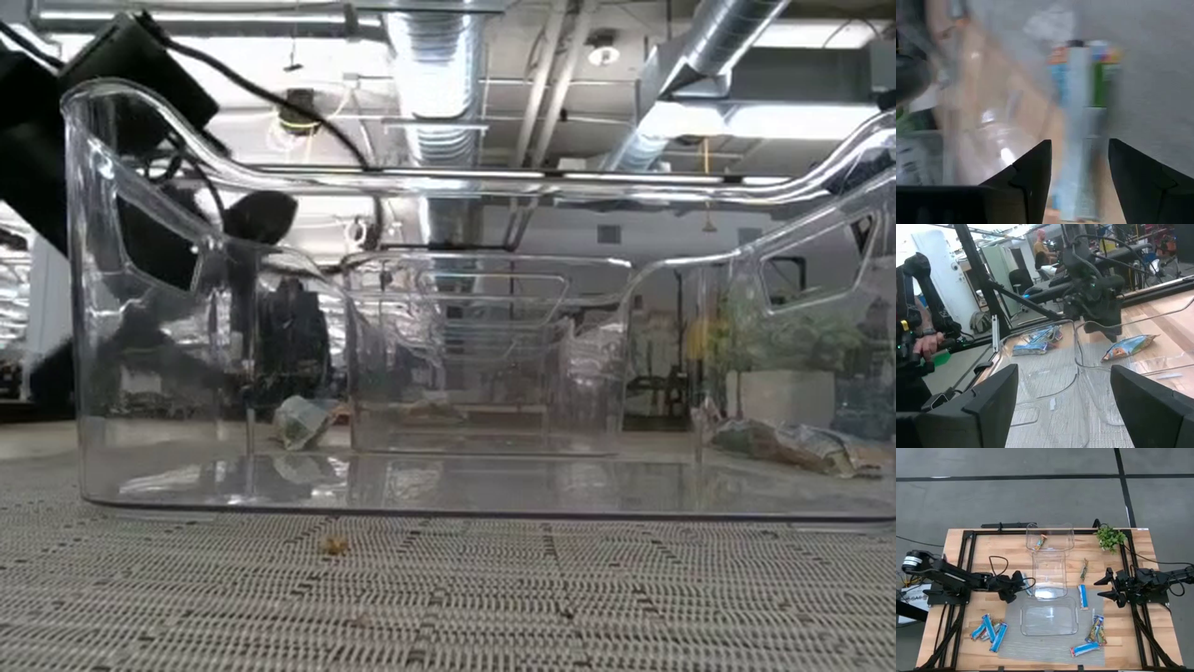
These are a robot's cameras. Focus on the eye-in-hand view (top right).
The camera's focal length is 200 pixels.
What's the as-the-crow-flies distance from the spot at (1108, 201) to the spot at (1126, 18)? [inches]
about 5 inches
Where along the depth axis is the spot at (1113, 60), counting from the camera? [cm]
about 13 centimetres
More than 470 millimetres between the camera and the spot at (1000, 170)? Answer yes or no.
no
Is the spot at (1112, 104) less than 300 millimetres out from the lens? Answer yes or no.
yes
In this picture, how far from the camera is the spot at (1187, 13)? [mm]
about 99 millimetres
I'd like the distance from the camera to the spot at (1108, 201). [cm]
about 15 centimetres
